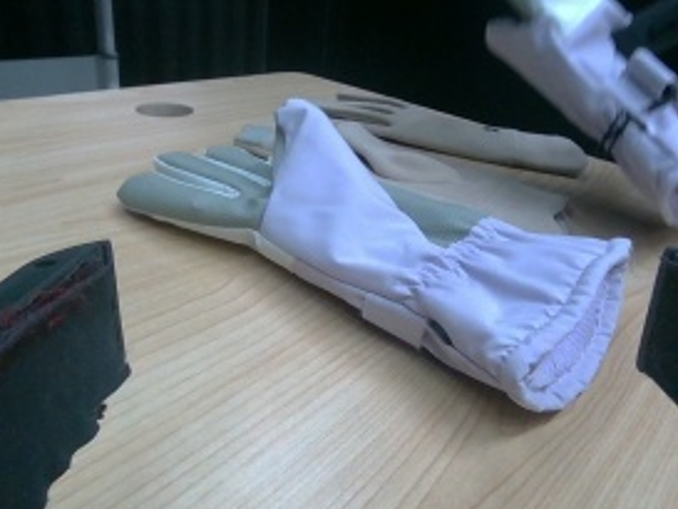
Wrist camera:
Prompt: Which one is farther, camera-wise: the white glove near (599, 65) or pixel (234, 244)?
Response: white glove near (599, 65)

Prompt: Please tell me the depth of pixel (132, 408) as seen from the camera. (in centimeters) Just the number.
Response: 17

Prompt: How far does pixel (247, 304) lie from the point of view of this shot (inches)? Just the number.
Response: 9

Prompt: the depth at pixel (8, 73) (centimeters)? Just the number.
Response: 128

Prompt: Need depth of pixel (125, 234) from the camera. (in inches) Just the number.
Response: 11

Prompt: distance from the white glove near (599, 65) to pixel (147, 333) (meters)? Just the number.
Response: 0.29

